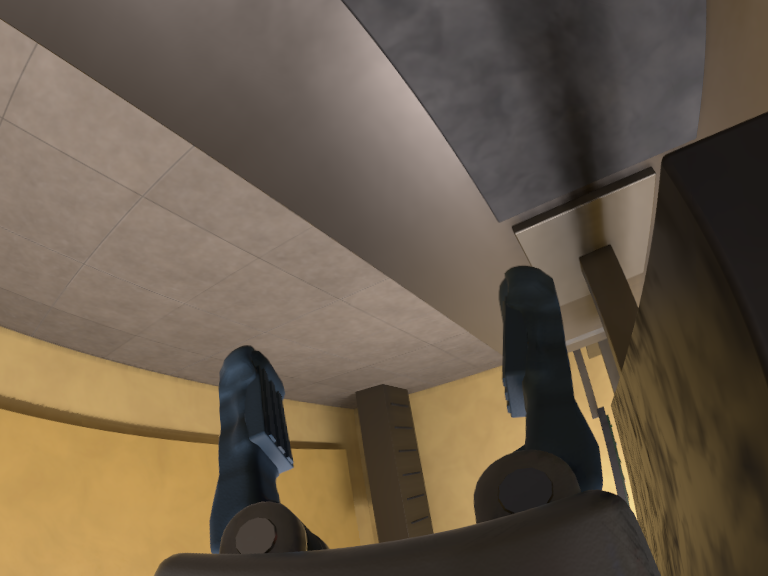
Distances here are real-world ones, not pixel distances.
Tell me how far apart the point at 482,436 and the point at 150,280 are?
3633 millimetres

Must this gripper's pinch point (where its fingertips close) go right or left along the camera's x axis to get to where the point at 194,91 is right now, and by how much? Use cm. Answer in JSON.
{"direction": "left", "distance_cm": 12.4}

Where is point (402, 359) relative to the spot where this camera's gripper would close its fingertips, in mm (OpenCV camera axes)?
(158, 594, 3225)

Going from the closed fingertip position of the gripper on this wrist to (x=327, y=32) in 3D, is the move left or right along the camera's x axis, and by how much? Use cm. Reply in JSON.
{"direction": "left", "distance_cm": 3.4}

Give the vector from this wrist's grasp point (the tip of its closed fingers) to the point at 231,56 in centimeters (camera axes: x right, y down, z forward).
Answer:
(-9.4, -15.7, 8.2)

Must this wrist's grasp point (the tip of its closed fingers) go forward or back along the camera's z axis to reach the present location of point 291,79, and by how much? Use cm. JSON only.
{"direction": "forward", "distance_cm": 10.7}

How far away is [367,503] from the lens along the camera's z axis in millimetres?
4441

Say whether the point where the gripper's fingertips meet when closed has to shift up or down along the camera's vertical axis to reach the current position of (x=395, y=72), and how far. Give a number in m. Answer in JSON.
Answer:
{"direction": "up", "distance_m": 0.158}

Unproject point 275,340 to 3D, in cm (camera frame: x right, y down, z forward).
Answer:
(-71.5, 34.6, 254.3)

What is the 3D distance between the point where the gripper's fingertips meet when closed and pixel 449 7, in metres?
0.199

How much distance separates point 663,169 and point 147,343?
9.114 ft

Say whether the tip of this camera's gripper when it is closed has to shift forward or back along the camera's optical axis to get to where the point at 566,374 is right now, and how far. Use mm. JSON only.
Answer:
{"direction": "back", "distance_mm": 46}

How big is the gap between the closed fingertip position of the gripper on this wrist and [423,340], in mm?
2914

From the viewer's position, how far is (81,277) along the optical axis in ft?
5.015

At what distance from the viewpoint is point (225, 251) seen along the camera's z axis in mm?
1598

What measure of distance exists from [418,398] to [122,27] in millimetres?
4714

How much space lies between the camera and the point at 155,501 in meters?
2.224

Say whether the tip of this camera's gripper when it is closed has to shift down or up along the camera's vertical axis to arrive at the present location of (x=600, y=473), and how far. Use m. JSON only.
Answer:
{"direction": "down", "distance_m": 0.017}

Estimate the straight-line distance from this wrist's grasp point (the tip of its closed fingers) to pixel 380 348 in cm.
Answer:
291.0

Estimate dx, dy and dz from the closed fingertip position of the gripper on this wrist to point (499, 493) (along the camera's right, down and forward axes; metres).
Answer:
(0.019, 0.019, -0.065)
